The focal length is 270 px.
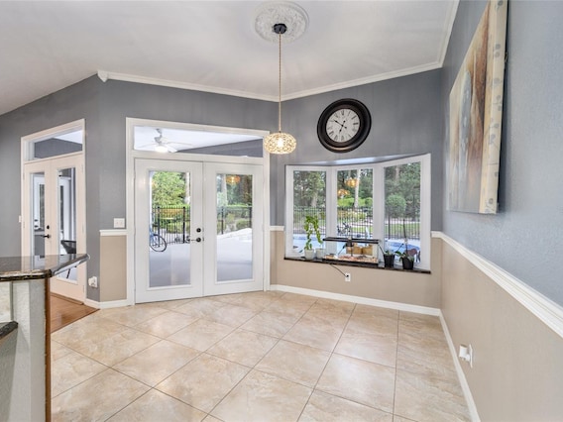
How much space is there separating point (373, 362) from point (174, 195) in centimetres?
314

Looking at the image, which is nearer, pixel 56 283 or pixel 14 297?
pixel 14 297

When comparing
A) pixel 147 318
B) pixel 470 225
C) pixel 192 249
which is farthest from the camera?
pixel 192 249

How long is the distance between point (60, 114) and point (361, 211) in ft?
15.2

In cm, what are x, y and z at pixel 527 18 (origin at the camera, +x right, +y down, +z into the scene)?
(95, -74, 104)

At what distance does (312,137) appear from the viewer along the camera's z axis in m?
3.96

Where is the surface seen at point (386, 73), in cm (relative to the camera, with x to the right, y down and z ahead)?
(134, -176, 345)

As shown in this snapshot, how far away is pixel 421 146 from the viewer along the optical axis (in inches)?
130

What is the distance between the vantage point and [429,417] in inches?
67.9

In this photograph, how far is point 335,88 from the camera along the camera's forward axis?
379 centimetres

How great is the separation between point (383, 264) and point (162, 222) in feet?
10.3

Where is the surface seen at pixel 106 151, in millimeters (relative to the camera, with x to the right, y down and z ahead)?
(-2305, -792, 3511)

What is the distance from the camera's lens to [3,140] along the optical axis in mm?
4759

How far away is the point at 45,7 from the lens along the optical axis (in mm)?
2352

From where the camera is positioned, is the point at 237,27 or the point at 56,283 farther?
the point at 56,283

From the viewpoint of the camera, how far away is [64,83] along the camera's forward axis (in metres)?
3.74

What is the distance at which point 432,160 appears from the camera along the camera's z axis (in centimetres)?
326

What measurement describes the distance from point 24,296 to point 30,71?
12.7ft

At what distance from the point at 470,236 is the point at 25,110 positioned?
6.38 metres

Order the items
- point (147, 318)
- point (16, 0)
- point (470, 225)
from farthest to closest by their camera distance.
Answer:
point (147, 318) > point (16, 0) > point (470, 225)

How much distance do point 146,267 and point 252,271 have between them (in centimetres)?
150

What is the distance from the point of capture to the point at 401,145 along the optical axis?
342cm
